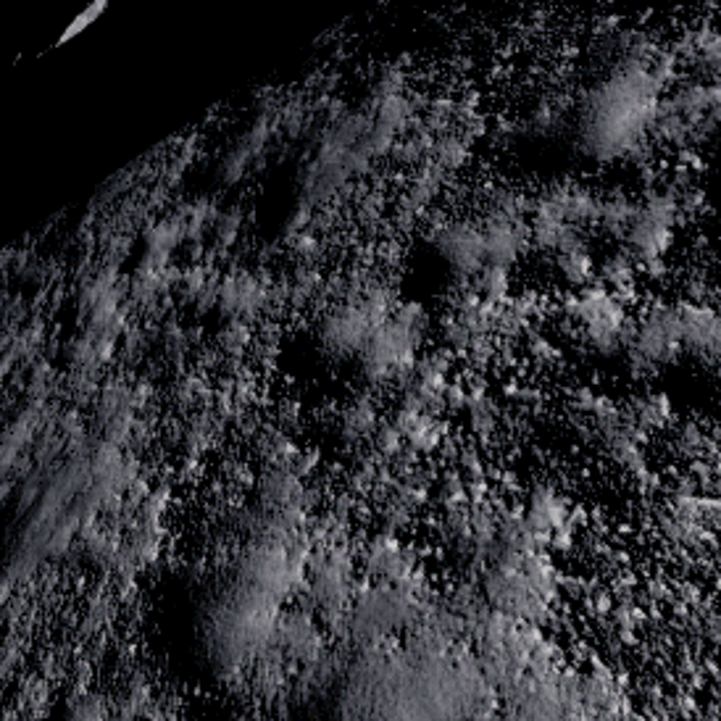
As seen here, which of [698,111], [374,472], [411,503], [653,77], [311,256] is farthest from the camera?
[311,256]

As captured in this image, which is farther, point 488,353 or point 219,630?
point 488,353

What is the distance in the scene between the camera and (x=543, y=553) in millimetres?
4069

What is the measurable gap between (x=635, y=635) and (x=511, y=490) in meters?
1.08

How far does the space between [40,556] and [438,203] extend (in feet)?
13.4

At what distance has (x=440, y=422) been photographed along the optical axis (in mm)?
5135

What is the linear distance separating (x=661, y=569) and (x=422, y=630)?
1.07 metres

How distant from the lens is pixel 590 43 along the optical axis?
7.24m

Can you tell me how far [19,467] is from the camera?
24.4ft

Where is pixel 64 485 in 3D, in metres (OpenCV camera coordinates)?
(-2.53, 1.06, 6.81)

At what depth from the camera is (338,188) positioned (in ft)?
25.6

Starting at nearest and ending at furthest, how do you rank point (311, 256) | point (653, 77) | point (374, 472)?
point (374, 472) < point (653, 77) < point (311, 256)

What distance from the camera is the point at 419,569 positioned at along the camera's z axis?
172 inches

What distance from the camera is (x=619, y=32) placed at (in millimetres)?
7130

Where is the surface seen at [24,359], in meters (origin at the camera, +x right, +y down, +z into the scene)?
(-3.80, -0.03, 9.14)

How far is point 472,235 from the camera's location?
6315 millimetres

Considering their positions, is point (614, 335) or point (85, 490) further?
point (85, 490)

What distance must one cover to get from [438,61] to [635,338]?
445 centimetres

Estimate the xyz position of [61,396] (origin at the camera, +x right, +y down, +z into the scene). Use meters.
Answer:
(-2.96, 0.34, 8.01)

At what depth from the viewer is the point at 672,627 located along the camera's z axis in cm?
350

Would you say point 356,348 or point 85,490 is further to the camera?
point 85,490

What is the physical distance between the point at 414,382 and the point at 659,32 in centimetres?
316

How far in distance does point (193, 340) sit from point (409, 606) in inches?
152
